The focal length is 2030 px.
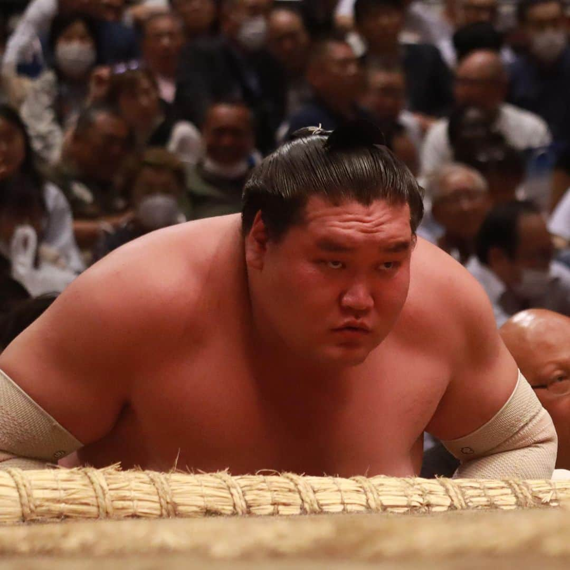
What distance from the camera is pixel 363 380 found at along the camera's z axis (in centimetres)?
296

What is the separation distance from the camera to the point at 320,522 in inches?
55.0

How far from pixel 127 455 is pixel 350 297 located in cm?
60

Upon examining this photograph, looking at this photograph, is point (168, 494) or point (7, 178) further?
point (7, 178)

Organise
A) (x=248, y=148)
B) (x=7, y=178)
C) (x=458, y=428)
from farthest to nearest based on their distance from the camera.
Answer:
(x=248, y=148)
(x=7, y=178)
(x=458, y=428)

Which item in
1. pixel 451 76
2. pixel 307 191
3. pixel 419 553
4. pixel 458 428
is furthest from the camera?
pixel 451 76

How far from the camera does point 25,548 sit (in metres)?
1.45

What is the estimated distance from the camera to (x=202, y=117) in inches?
318

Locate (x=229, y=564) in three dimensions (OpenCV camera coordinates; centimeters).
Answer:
(-3, 16, 119)

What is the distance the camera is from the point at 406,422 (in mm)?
2992

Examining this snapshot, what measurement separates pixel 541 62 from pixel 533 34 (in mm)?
171

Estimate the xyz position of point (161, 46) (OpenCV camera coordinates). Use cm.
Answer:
(-51, -99, 844)

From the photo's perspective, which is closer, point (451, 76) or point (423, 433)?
point (423, 433)

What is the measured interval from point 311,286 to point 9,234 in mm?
3521

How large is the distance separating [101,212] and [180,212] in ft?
1.86

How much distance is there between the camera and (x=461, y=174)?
655 cm

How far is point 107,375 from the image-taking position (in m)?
2.76

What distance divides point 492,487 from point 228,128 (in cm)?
499

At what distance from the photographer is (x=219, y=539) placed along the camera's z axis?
1.35 metres

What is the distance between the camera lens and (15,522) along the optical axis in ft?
6.41

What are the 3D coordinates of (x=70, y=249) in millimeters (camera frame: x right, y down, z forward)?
(-685, -114, 6488)

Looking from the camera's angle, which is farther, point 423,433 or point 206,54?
point 206,54

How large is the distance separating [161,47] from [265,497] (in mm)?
6441
